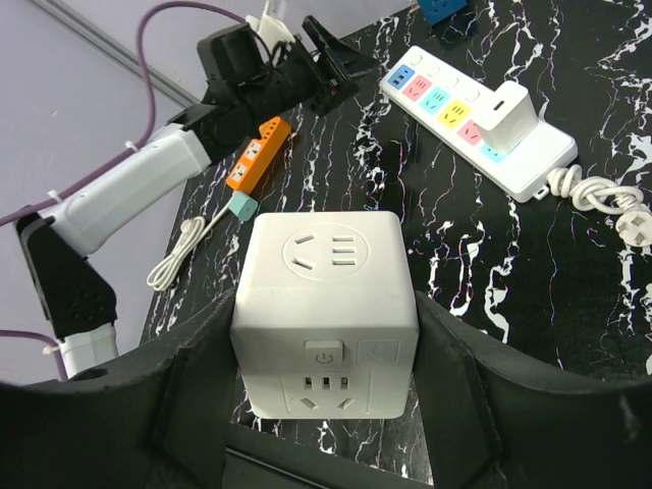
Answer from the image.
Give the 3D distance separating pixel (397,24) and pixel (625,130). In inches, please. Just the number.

16.4

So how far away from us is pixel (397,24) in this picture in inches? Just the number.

26.5

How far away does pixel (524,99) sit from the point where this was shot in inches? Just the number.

15.5

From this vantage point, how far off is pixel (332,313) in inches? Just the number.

4.8

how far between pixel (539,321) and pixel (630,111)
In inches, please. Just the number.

9.4

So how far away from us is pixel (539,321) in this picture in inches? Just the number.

15.5

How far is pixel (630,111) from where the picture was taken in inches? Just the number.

16.1

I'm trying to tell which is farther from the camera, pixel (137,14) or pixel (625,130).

pixel (137,14)

